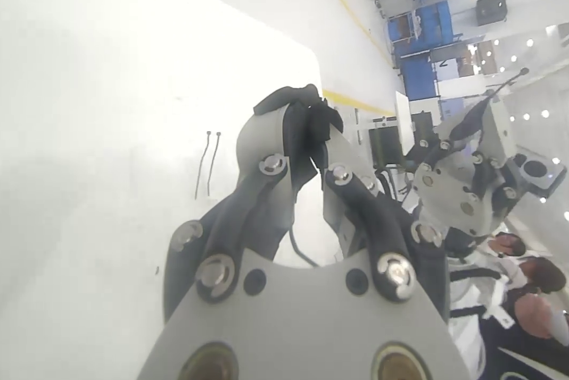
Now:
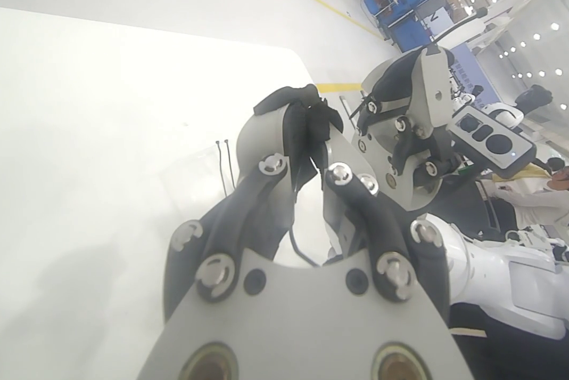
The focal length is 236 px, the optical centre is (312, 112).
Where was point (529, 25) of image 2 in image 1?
[524, 104]
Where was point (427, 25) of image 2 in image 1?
[435, 69]
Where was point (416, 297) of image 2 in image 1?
on the gripper
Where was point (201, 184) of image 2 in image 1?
[179, 173]
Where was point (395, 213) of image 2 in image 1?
on the gripper
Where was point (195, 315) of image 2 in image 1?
on the gripper
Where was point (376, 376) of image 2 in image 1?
on the gripper
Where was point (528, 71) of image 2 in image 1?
hidden
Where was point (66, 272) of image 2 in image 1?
out of view
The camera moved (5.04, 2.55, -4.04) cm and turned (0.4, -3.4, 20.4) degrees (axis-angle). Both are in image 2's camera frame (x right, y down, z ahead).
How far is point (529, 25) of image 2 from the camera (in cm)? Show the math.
In image 1: (524, 104)
Lens distortion: small
Corrected for the turn = (524, 104) rotated by (-0.4, 3.4, -20.4) degrees = (533, 25)
Disparity in x = 533 - 529 = 4 px, too small to triangulate
Depth by eye ≈ 577.3 cm
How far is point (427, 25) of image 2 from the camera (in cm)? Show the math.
In image 1: (435, 69)
Lens distortion: small
Corrected for the turn = (435, 69) rotated by (-0.4, 3.4, -20.4) degrees = (429, 26)
Disparity in x = 429 - 427 = 2 px, too small to triangulate
Depth by eye ≈ 564.6 cm
